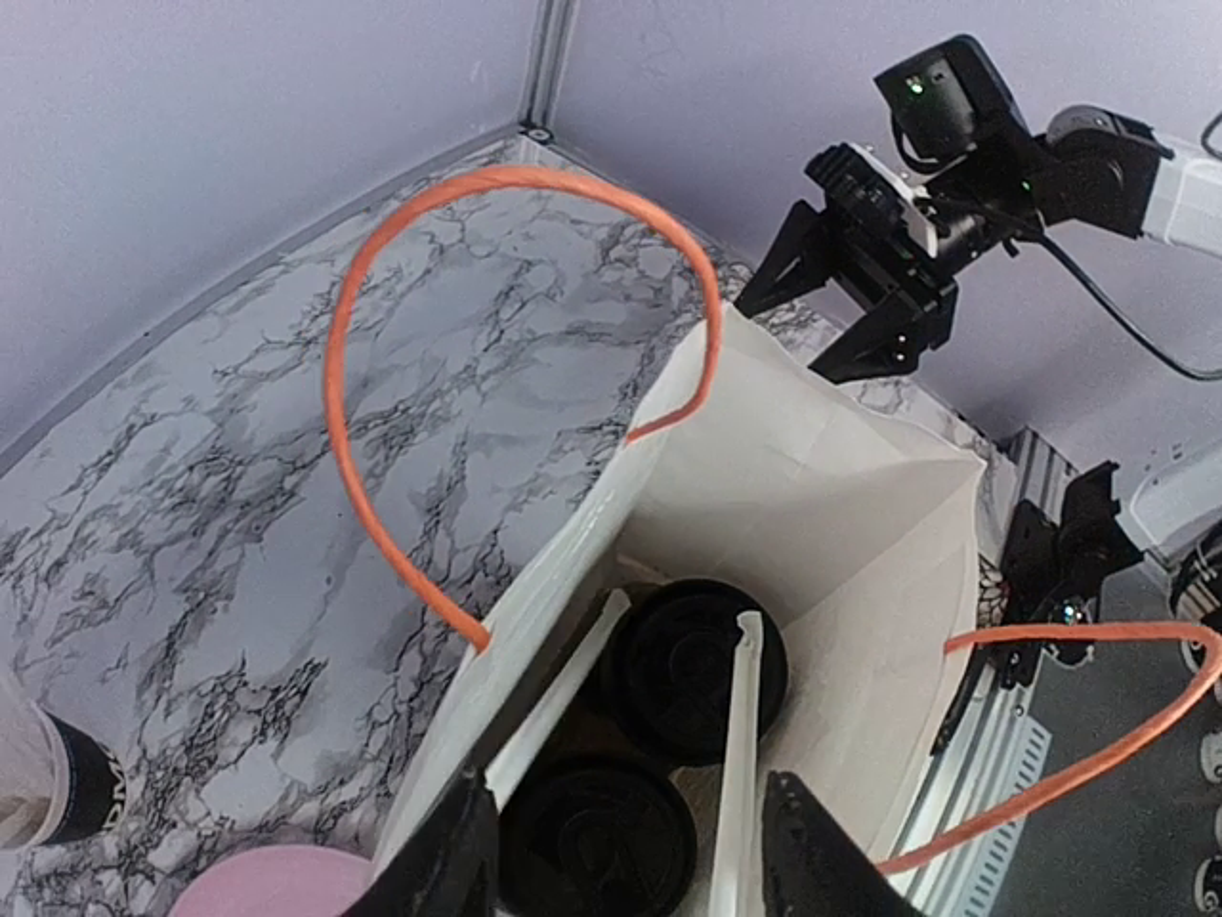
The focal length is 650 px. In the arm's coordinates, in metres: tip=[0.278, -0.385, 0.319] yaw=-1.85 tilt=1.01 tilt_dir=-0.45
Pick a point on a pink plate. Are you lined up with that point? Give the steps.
Pink plate: pixel (270, 879)
Where the gripper would land if lowered straight down: (500, 822)
Offset right in the image ≈ -0.136 m
Offset up in the image ≈ -0.051 m
Image right, in the arm's axes = (cos(yaw), sin(yaw)) = (cos(-1.85), sin(-1.85)) = (-0.276, -0.961)
Image up, in the arm's axes = (-sin(yaw), cos(yaw)) = (0.961, -0.276)
Move = offset right × image right + offset up × image up = -0.136 × (-0.276, -0.961) + (-0.051) × (0.961, -0.276) = (-0.011, 0.145) m
Target = tip + move = (0.278, -0.385) + (-0.011, 0.145) = (0.267, -0.240) m
Distance to move = √((-0.011)² + 0.145²) = 0.145 m
Lined up (within 0.02 m)? 0.145 ≥ 0.02, so no
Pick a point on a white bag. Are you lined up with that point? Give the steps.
White bag: pixel (821, 505)
Where the gripper would land if lowered straight down: (500, 822)
Offset right in the image ≈ 0.111 m
Offset up in the image ≈ 0.121 m
Image right, in the arm's axes = (cos(yaw), sin(yaw)) = (cos(-1.85), sin(-1.85)) = (-0.276, -0.961)
Image up, in the arm's axes = (-sin(yaw), cos(yaw)) = (0.961, -0.276)
Move = offset right × image right + offset up × image up = 0.111 × (-0.276, -0.961) + 0.121 × (0.961, -0.276) = (0.086, -0.140) m
Target = tip + move = (0.278, -0.385) + (0.086, -0.140) = (0.364, -0.525) m
Distance to move = √(0.086² + (-0.140)²) = 0.164 m
Lined up (within 0.02 m)? 0.164 ≥ 0.02, so no
